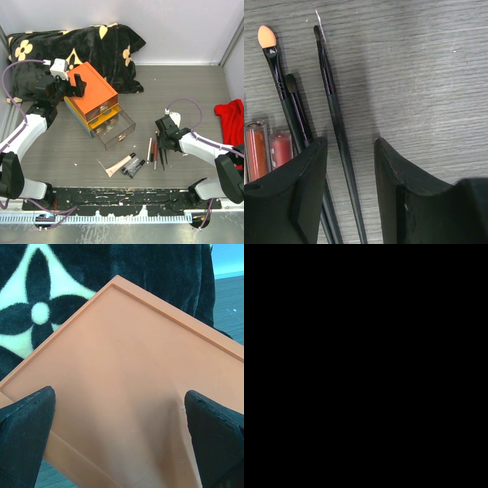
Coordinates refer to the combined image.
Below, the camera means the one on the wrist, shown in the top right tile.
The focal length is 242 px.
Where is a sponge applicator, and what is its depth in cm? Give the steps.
Position in the image: (268, 37)
Opposite edges: (263, 25), (268, 47)
Apparent size = √((268 - 263)² + (47 - 25)²) = 23 px
True size ≈ 1.2 cm
Depth = focal length × true size / apparent size = 242 × 1.2 / 23 = 12.6 cm
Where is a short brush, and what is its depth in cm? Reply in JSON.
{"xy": [298, 110], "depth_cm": 14.0}
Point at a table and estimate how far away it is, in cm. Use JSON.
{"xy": [483, 61], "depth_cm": 13.6}
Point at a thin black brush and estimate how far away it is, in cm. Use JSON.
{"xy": [335, 110], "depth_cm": 14.2}
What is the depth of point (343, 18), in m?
0.128
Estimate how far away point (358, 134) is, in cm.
15.0
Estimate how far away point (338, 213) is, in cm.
16.8
